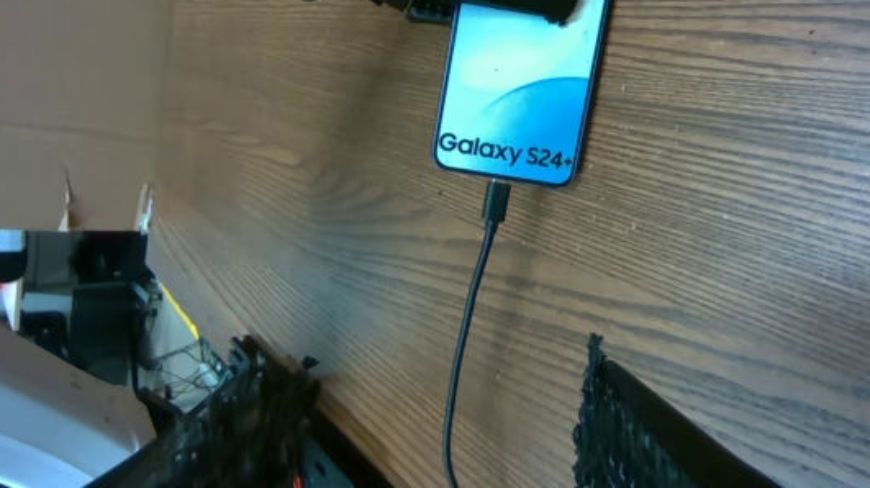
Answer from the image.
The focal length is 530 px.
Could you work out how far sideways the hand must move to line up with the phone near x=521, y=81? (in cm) 4cm right
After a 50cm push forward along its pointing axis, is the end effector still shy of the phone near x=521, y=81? no
